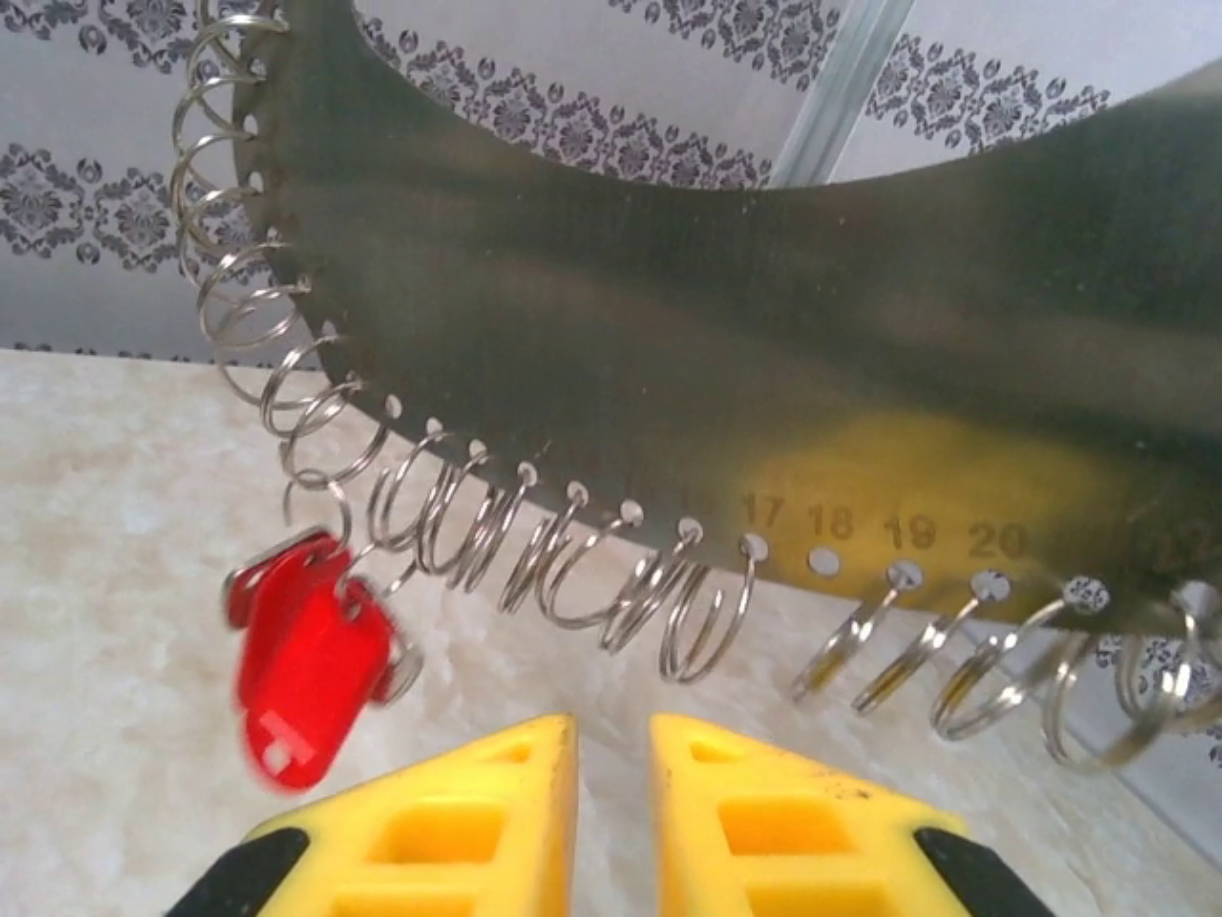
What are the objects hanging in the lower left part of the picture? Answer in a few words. Red plastic tags
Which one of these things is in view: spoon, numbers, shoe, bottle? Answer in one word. Numbers
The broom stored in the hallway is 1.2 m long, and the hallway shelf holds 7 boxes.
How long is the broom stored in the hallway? The broom stored in the hallway is 1.2 m long.
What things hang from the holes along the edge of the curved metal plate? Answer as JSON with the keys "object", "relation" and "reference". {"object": "metal rings", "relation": "hanging from", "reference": "curved metal plate"}
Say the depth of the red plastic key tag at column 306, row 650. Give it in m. 0.136 m.
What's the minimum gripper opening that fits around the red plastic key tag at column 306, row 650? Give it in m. 0.019 m.
